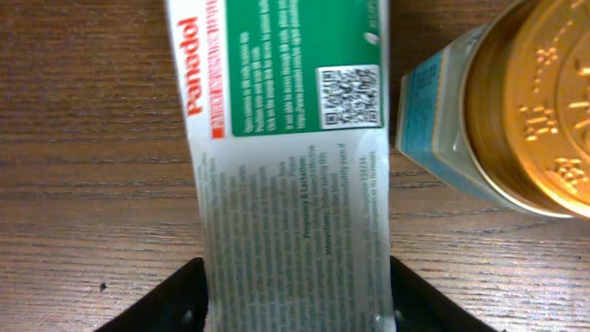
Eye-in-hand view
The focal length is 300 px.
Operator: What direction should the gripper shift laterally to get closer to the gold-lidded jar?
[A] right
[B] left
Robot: [A] right
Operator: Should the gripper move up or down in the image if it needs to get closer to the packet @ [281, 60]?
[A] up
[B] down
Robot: [A] up
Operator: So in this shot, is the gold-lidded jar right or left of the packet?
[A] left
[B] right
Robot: [B] right
